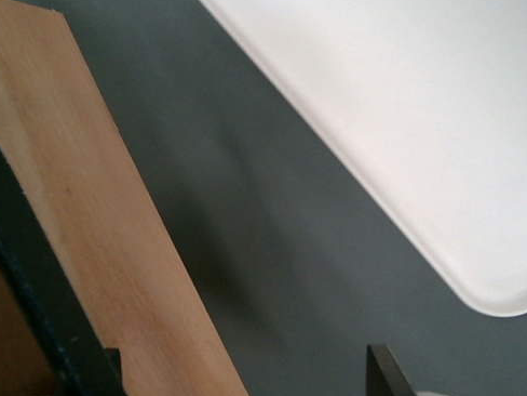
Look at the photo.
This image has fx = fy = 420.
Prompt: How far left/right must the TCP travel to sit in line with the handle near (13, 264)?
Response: 47 mm left

